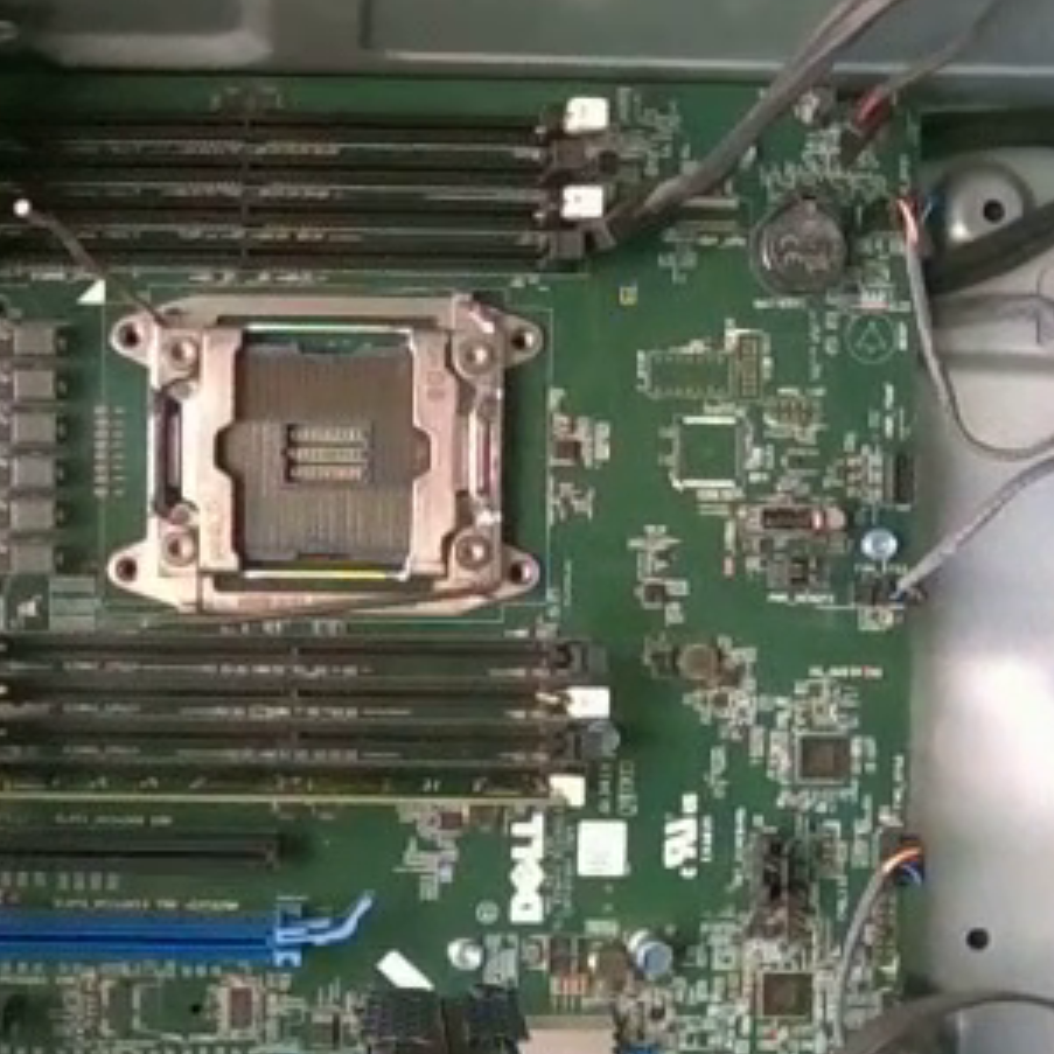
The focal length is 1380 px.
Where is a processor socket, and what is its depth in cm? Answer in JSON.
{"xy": [323, 428], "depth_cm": 33.4}
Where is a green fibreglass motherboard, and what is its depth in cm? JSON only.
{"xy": [306, 586], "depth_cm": 33.5}
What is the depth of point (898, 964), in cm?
34.6
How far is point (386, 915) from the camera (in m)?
0.34
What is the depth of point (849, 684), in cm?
33.9
